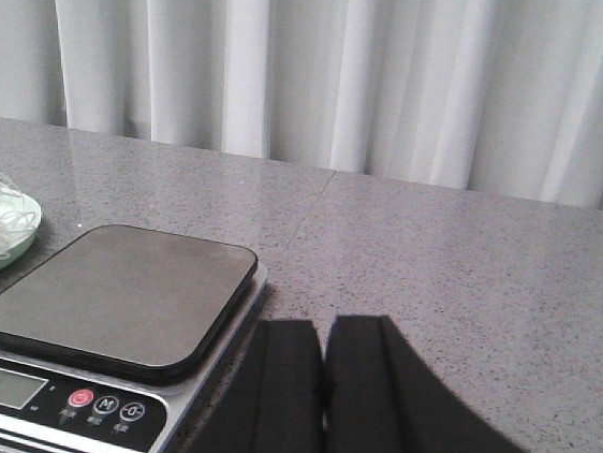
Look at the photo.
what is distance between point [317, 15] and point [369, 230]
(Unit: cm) 29.6 cm
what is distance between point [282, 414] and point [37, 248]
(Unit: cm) 44.2 cm
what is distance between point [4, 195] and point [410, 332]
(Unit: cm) 39.8 cm
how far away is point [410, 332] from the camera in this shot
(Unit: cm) 39.0 cm
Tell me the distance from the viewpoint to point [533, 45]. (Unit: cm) 61.7 cm
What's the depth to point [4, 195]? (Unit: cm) 51.3 cm
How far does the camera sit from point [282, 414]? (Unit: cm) 8.0 cm
